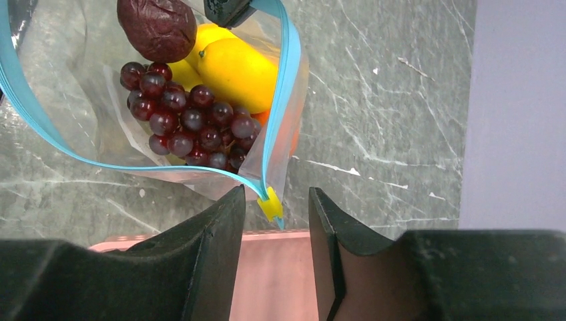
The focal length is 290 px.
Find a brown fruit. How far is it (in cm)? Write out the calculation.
Location: (158, 23)
Endpoints: (124, 31), (196, 31)
Apparent size = 196 − 124 = 72 px
Real size ≈ 5.2 cm
Depth = focal length × real size / apparent size = 290 × 5.2 / 72 = 20.9 cm
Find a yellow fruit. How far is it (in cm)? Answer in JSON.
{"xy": [238, 73], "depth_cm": 25.1}
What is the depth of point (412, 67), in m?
0.534
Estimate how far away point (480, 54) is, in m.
0.628
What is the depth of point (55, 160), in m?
0.278
